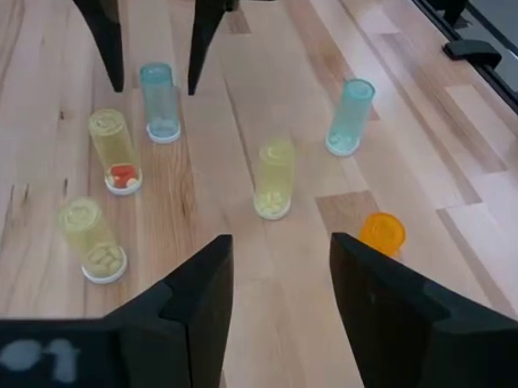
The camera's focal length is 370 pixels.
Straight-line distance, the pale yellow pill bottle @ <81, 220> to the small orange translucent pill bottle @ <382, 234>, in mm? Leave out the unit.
156
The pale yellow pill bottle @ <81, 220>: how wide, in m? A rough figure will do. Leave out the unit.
0.02
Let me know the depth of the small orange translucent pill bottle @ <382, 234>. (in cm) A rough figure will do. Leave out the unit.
19
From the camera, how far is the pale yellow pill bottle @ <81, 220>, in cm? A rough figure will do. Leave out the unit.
19
